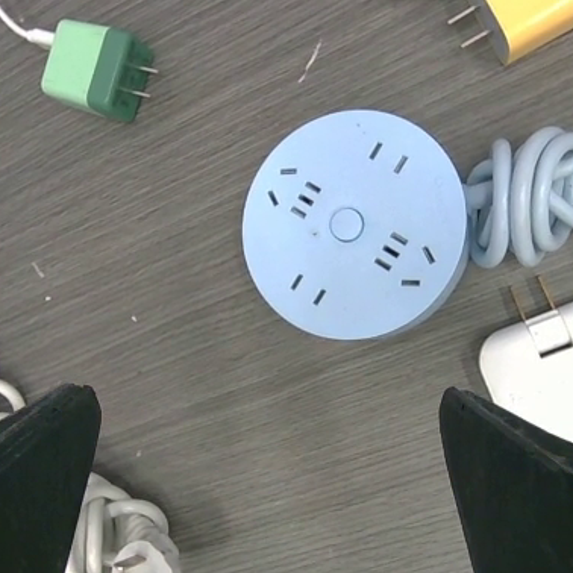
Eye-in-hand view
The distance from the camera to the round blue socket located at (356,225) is 25 centimeters.
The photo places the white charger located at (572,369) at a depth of 25 centimeters.
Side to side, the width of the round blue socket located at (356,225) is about 10 centimeters.
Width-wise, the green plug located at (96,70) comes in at 5 centimeters.
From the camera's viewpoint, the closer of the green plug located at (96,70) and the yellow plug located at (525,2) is the yellow plug.
